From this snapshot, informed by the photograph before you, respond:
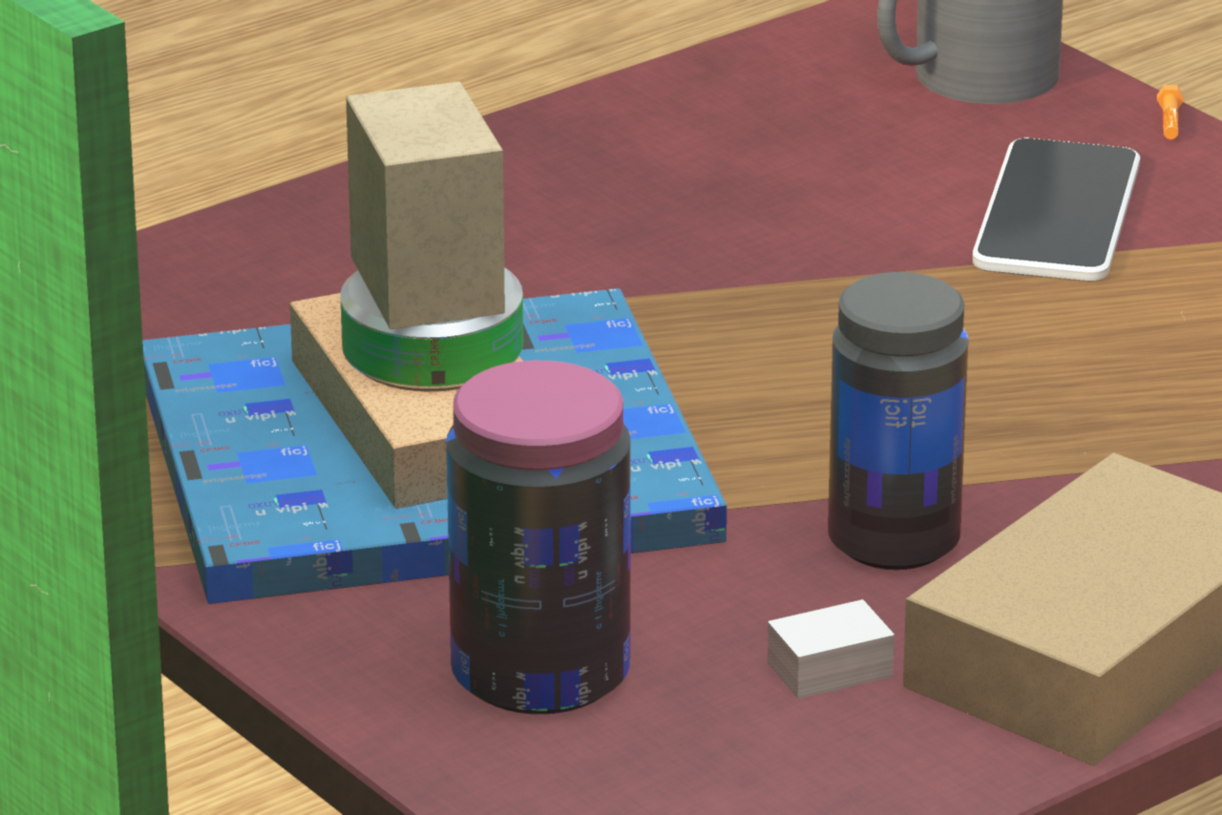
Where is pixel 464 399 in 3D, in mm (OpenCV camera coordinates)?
(-62, -3, 2029)

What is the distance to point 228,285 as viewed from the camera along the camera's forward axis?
2.414 metres

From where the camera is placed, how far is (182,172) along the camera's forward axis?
12.995 feet

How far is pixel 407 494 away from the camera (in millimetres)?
2176

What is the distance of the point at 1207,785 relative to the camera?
316.6cm

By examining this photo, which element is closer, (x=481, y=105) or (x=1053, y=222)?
(x=1053, y=222)

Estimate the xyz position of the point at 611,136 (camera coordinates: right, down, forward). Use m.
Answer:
(0.000, -0.145, 2.562)

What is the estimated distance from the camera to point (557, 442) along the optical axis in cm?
199.9

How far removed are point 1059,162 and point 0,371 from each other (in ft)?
3.264

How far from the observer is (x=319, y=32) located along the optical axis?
419.9cm

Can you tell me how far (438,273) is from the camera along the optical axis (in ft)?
7.142

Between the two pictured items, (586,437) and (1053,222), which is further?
(1053,222)

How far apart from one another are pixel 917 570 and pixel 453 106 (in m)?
0.301

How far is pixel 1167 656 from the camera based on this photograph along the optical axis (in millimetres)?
2053

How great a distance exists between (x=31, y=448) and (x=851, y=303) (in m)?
0.585

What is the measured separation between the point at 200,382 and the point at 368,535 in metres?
0.168

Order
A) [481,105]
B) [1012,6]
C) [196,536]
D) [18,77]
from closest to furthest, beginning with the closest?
[18,77] → [196,536] → [1012,6] → [481,105]

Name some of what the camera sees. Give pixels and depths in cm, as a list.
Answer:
- jar [897, 421]: 212.7 cm
